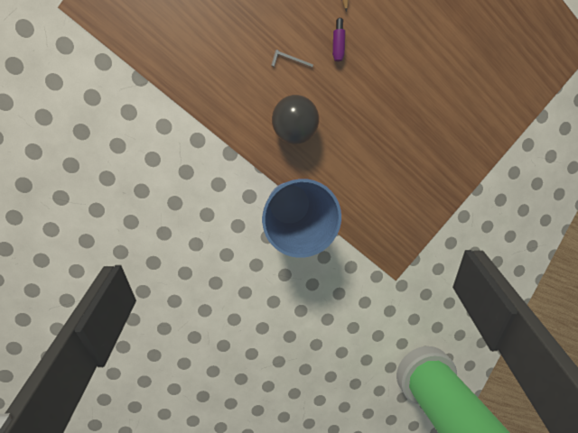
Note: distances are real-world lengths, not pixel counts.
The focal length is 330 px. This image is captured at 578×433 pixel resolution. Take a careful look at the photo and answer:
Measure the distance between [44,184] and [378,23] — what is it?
17.96 inches

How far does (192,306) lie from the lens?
0.45 meters

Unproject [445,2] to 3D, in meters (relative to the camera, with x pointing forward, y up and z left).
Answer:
(0.414, 0.272, -0.199)

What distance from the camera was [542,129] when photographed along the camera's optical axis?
464mm

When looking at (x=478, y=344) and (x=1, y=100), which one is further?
(x=478, y=344)

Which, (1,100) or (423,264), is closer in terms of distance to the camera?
(1,100)

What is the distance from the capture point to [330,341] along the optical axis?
0.48 meters

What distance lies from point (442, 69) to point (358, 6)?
0.14m

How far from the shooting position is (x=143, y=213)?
0.42m

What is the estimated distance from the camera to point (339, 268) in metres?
0.46

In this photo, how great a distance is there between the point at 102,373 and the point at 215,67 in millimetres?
434

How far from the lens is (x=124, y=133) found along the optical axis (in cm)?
39.6

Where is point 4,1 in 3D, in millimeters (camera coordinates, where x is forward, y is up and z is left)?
(356, 235, 310)

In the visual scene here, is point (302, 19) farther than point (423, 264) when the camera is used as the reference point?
No

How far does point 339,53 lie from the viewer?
395mm

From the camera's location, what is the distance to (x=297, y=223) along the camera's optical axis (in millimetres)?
433

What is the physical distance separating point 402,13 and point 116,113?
14.71 inches
